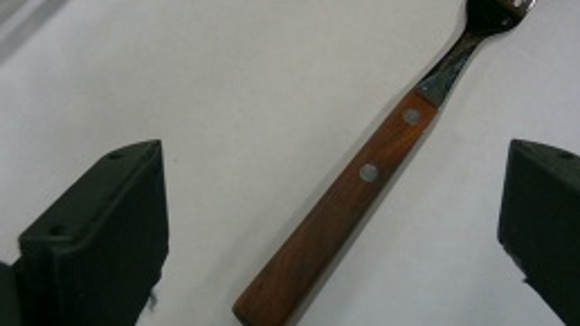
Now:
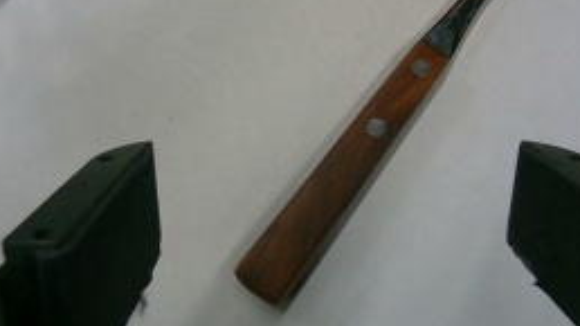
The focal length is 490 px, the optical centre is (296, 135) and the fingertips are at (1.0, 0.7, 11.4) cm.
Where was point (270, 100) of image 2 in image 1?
[270, 143]
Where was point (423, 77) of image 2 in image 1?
[414, 125]
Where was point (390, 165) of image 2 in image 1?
[381, 209]
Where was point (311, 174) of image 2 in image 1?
[307, 215]
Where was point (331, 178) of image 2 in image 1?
[326, 220]
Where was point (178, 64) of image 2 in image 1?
[183, 107]
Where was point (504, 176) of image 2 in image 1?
[490, 218]
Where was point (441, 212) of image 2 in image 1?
[430, 254]
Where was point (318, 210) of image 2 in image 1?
[313, 251]
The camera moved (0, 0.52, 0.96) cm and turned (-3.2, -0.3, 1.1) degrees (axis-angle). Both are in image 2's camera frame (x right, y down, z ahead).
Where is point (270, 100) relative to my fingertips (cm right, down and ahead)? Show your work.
Match in image 1: (270, 143)
Lens distortion: small
With the camera's turn undone = (270, 143) rotated by (3.2, 0.3, -1.1) degrees = (272, 116)
Shift in y = 116 − 100 = 16 px
Pixels from centre = 116 − 135 = -19 px
Depth = (focal length × move down − pixels from centre × move ahead) / shift = (490 × 0.52 − (-19) × 0.96) / 16 = (254.8 − (-18.24)) / 16 = 273.04 / 16 = 17.1 cm
Right of the camera = (x − centre x) × depth / focal length = (270 − 296) × 17.1 / 490 = -0.9 cm
Down from the camera = (y − centre y) × depth / focal length = (100 − 135) × 17.1 / 490 = -1.2 cm
From the fingertips = (right, down, depth) − fingertips = (-0.9, -1.2, 17.1) − (1.0, 0.7, 11.4) = (-1.9, -1.9, 5.7) cm
Is that point where the fingertips would close? no
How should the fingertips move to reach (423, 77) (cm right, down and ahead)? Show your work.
Match in image 1: (414, 125)
Lens distortion: small
With the camera's turn undone = (414, 125) rotated by (3.2, 0.3, -1.1) degrees = (417, 95)
Shift in y = 95 − 77 = 18 px
Pixels from centre = 95 − 135 = -40 px
Depth = (focal length × move down − pixels from centre × move ahead) / shift = (490 × 0.52 − (-40) × 0.96) / 18 = (254.8 − (-38.4)) / 18 = 293.2 / 18 = 16.3 cm
Right of the camera = (x − centre x) × depth / focal length = (423 − 296) × 16.3 / 490 = 4.2 cm
Down from the camera = (y − centre y) × depth / focal length = (77 − 135) × 16.3 / 490 = -1.9 cm
From the fingertips = (right, down, depth) − fingertips = (4.2, -1.9, 16.3) − (1.0, 0.7, 11.4) = (3.2, -2.6, 4.9) cm
Is that point where the fingertips would close? no
